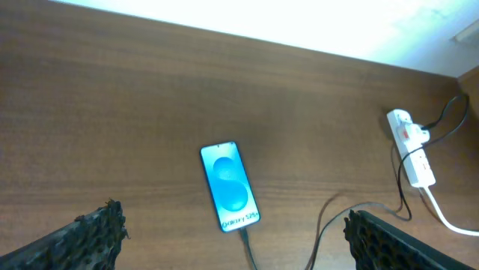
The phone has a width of 7.4 cm.
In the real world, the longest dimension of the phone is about 15.7 cm.
